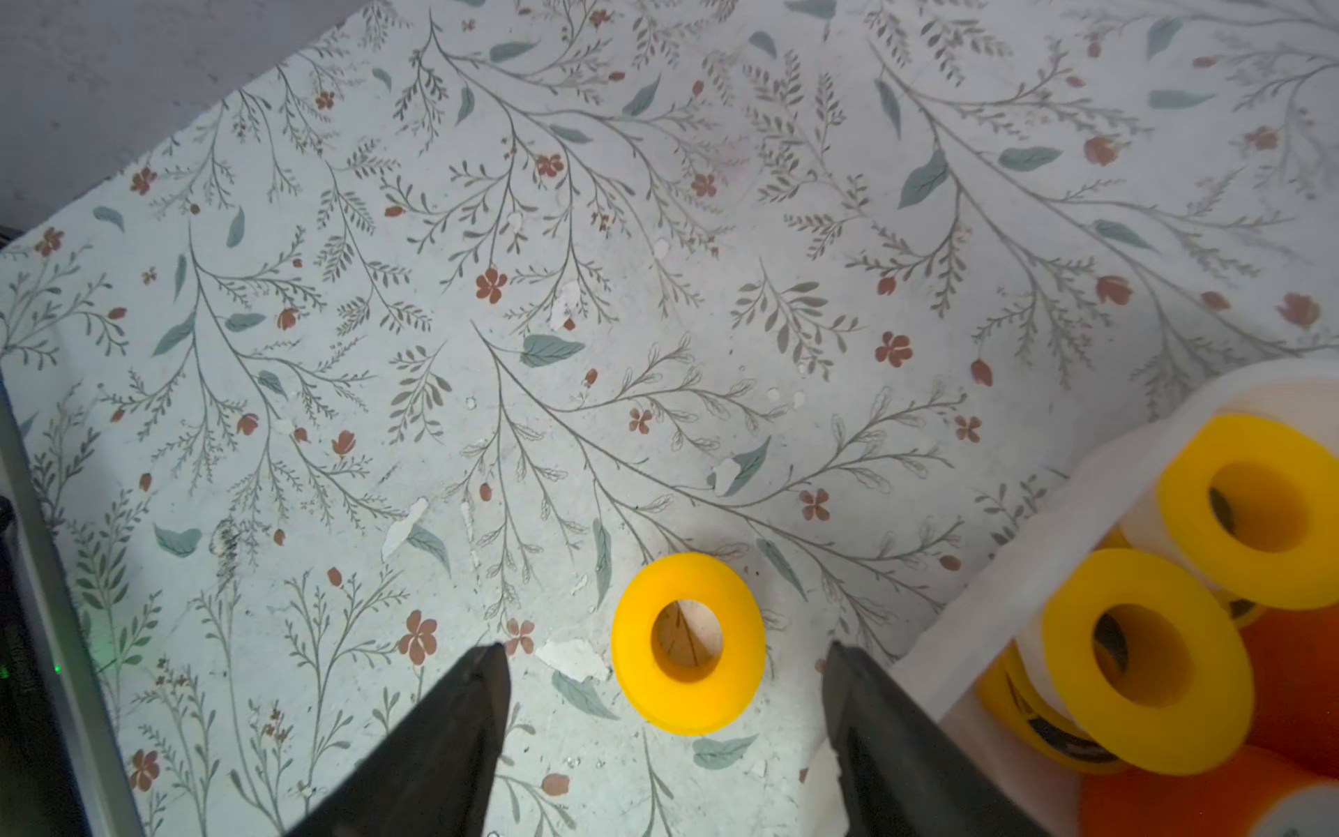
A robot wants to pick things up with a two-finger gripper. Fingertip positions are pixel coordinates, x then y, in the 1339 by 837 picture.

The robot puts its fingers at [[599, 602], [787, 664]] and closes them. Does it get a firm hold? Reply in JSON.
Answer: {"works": true}

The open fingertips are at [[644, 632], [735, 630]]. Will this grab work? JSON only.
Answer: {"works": false, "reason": "too_narrow"}

